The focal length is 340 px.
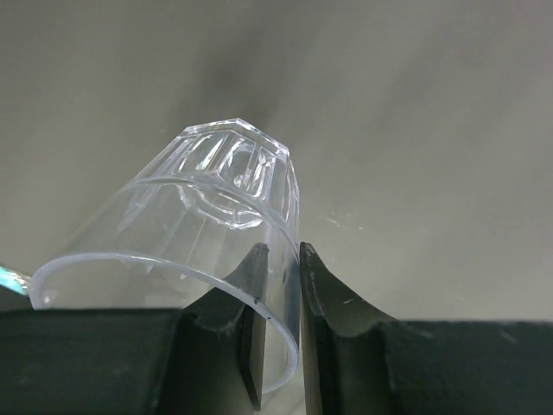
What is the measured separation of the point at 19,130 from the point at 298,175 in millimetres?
175

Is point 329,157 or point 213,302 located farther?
point 329,157

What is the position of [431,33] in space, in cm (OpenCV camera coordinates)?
(8.8, -10.2, 19.5)

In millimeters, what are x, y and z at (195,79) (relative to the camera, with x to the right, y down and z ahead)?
(-50, -76, 199)

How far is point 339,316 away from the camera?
0.236 feet

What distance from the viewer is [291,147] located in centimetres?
21.6

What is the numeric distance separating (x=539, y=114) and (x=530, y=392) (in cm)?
24.8

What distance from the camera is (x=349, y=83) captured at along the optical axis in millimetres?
203

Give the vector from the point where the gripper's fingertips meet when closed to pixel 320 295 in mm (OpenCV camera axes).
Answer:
(10, 4, -61)

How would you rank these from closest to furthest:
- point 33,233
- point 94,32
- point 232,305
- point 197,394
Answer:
1. point 197,394
2. point 232,305
3. point 94,32
4. point 33,233

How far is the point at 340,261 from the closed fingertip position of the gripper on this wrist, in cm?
11.2

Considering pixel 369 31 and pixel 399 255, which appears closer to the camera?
pixel 369 31

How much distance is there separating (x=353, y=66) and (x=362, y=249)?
12.5 cm

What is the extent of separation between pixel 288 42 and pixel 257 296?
0.517 feet

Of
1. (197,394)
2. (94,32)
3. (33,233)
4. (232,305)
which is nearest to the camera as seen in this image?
(197,394)

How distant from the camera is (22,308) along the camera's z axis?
250 mm

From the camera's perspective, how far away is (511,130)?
21.9 cm

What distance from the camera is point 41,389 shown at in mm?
30

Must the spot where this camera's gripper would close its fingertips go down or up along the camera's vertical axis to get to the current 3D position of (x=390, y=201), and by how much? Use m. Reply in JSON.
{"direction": "up", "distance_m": 0.024}

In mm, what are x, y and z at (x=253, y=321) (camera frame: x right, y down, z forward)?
(-7, 28, 83)

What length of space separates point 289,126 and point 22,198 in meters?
0.183

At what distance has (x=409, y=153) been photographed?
221 mm

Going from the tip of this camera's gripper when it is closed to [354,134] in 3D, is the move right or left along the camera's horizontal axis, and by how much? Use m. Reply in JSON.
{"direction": "right", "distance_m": 0.046}

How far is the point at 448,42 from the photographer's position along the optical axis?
0.197 metres

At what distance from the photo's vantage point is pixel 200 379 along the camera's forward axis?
48 mm

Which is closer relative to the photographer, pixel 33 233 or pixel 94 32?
pixel 94 32

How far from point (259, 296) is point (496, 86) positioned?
207 mm
